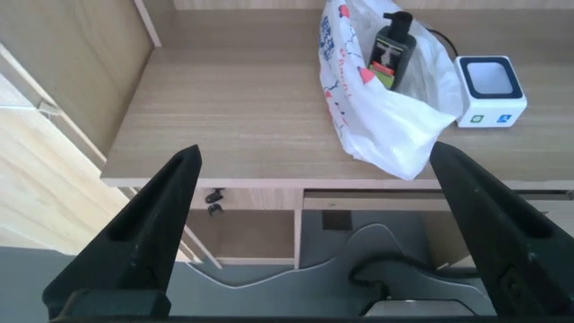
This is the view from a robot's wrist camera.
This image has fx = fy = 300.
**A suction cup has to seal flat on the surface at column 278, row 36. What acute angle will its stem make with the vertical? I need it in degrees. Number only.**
0

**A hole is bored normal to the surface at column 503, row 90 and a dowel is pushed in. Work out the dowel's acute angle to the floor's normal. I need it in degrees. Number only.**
6

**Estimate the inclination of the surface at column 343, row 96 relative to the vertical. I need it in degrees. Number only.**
4

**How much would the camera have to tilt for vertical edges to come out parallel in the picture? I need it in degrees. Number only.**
56

